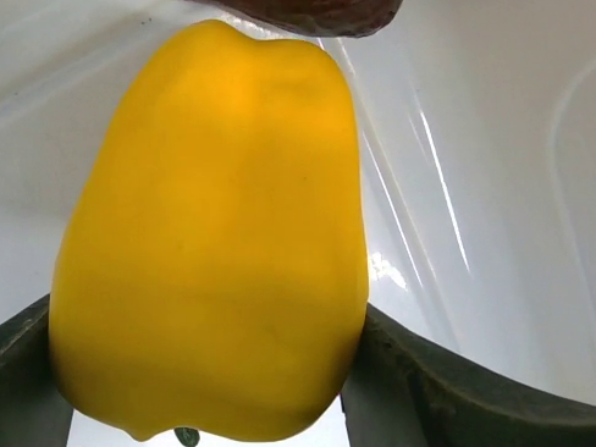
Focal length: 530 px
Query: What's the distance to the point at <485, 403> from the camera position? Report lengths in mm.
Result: 72 millimetres from the camera.
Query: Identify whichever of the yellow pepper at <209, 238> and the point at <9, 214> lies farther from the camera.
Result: The point at <9, 214> is more distant.
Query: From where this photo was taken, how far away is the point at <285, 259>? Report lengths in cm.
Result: Roughly 10.0 centimetres from the viewpoint.
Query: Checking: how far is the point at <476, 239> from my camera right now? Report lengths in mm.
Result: Estimated at 216 millimetres.
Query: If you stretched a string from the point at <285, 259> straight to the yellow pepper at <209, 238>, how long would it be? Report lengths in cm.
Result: Close to 1.5 centimetres.
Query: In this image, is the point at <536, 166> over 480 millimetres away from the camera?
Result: No
